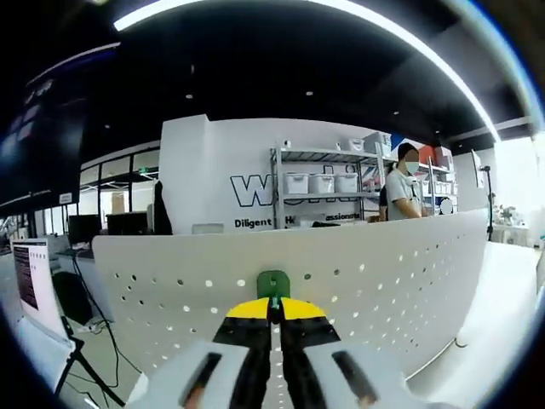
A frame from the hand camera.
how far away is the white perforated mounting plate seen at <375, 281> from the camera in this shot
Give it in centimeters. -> around 14.2 centimeters
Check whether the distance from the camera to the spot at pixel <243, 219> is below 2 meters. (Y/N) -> N
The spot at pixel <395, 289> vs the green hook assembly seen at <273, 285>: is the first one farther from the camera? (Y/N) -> Y
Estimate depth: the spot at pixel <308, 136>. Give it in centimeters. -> around 273.3 centimeters
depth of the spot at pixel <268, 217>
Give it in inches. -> around 106.8 inches
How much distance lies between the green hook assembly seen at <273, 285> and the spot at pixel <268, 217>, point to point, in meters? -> around 2.591 meters
